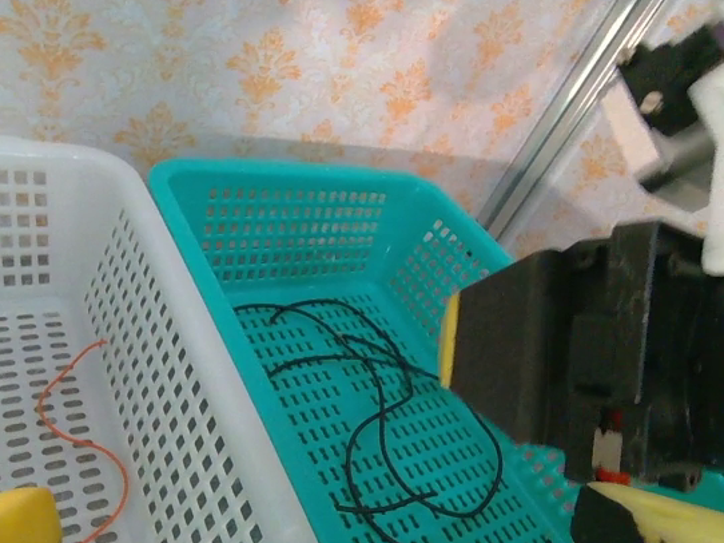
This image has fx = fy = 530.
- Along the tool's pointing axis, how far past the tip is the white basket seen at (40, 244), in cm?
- 25.6 cm
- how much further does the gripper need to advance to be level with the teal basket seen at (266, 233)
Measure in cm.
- 33.4 cm
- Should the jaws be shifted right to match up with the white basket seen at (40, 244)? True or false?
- false
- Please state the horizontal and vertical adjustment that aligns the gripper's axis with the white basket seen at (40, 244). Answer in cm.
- left: 17.8 cm / down: 3.3 cm
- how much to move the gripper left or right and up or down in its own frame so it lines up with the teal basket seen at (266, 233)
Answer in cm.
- left: 3.8 cm / down: 4.9 cm
